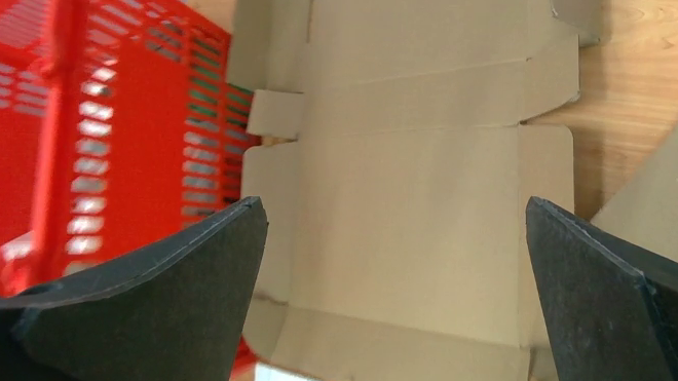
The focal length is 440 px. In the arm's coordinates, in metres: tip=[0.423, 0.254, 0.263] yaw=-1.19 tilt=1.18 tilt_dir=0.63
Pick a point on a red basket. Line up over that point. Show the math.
Red basket: pixel (107, 140)
Spot straight below the gripper: (543, 240)
Offset right in the picture ~ -0.302 m
Offset up in the picture ~ 0.081 m
Picture right, in the arm's axes = (cos(yaw), sin(yaw)) = (cos(-1.19), sin(-1.19)) = (0.372, -0.928)
Picture up, in the arm's axes = (-sin(yaw), cos(yaw)) = (0.928, 0.372)
Move = offset right * picture right + offset up * picture up = -0.302 * (0.372, -0.928) + 0.081 * (0.928, 0.372) = (-0.037, 0.310) m
Goal = tip + move = (0.423, 0.254) + (-0.037, 0.310) = (0.386, 0.564) m
Length of the move = sqrt((-0.037)**2 + 0.310**2) = 0.312 m
Lined up before the move (within 0.02 m)? 0.312 >= 0.02, so no
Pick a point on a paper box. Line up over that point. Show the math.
Paper box: pixel (422, 24)
Spot straight below the gripper: (543, 240)
Offset right in the picture ~ -0.102 m
Offset up in the picture ~ 0.220 m
Picture right, in the arm's axes = (cos(yaw), sin(yaw)) = (cos(-1.19), sin(-1.19)) = (0.372, -0.928)
Picture up, in the arm's axes = (-sin(yaw), cos(yaw)) = (0.928, 0.372)
Move = offset right * picture right + offset up * picture up = -0.102 * (0.372, -0.928) + 0.220 * (0.928, 0.372) = (0.166, 0.176) m
Goal = tip + move = (0.423, 0.254) + (0.166, 0.176) = (0.589, 0.430) m
Length of the move = sqrt(0.166**2 + 0.176**2) = 0.242 m
Lined up before the move (within 0.02 m)? 0.242 >= 0.02, so no
